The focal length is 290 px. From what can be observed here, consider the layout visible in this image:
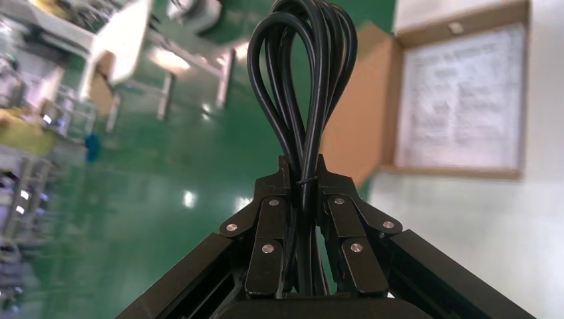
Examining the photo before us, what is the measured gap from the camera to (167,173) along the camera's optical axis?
7.907 feet

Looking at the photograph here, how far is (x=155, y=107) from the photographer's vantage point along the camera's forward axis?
2758mm

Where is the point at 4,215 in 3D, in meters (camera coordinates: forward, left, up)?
(3.661, 3.547, -0.673)

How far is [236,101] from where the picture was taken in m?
2.08

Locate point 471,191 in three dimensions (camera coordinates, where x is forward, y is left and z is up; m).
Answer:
(0.419, -0.275, -0.041)

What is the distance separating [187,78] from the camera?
8.265ft

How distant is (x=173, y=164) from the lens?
2.38 m

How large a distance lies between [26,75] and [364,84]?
17.068ft

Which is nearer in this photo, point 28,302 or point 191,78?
point 191,78

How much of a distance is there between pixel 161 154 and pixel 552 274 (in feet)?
8.49

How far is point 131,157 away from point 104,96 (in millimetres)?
1088

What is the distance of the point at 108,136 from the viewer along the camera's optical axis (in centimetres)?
328.3

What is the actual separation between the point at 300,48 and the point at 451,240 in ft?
5.27

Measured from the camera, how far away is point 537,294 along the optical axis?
358 mm

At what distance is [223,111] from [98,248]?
2015 mm

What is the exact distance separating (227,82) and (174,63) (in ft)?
2.83

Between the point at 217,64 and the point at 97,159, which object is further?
the point at 97,159

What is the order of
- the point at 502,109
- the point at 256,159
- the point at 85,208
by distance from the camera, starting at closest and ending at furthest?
the point at 502,109, the point at 256,159, the point at 85,208

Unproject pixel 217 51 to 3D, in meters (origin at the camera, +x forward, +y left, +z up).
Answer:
(2.338, 0.531, 0.905)

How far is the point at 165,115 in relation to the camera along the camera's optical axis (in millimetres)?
2612

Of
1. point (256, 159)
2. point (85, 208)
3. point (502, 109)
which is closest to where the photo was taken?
point (502, 109)

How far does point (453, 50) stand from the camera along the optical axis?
465mm
